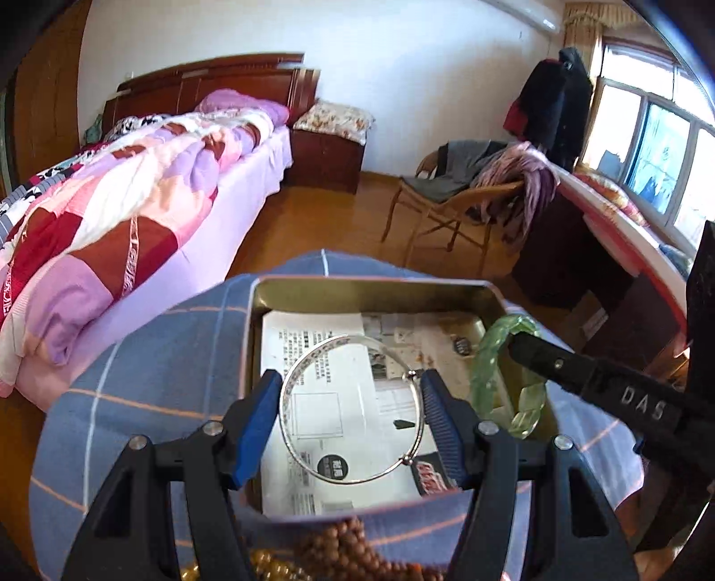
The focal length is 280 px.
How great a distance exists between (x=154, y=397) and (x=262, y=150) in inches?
52.15

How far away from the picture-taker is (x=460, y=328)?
0.235 meters

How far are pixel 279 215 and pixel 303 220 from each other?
0.150 meters

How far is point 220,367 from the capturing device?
17.6 centimetres

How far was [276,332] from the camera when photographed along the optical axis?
19.9 centimetres

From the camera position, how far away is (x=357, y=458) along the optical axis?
151mm

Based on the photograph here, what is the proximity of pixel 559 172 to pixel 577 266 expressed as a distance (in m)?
0.524

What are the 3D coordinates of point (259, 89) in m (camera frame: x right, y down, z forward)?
(-0.636, -1.527, 1.418)

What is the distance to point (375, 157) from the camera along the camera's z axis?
201.9cm

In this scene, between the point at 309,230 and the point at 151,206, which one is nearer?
the point at 151,206

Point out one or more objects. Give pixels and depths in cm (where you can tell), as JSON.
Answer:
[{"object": "blue checked cloth", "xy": [157, 358], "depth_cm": 16.5}, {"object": "bed", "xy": [134, 201], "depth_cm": 45.8}, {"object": "open metal tin", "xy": [268, 286], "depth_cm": 18.5}, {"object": "dark desk", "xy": [581, 250], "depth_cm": 103.6}, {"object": "wicker chair", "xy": [448, 205], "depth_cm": 93.1}, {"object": "thin silver bangle", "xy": [304, 452]}]

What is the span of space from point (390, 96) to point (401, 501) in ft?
7.578

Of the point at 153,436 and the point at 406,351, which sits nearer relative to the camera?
the point at 153,436

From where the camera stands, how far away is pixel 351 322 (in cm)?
22.1

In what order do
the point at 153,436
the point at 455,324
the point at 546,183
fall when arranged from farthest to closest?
the point at 546,183 → the point at 455,324 → the point at 153,436

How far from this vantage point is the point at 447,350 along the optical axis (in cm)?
21.8

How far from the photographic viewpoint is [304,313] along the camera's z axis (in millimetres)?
217

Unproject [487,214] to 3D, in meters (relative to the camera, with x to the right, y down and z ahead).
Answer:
(0.562, -0.365, 0.966)
